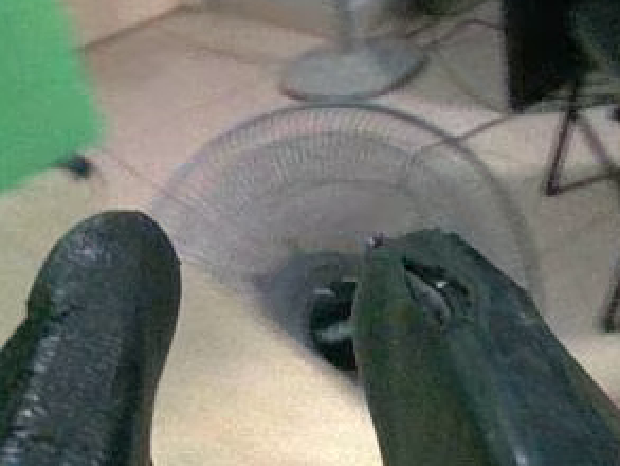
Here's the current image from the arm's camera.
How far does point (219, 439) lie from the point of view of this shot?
It's roughly 11.4 inches from the lens.
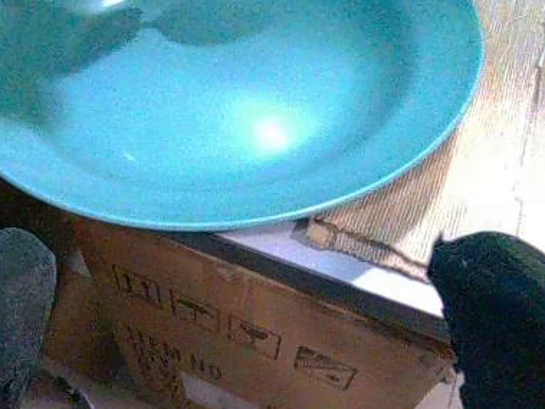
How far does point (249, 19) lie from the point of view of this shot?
It's roughly 11.5 inches from the lens.
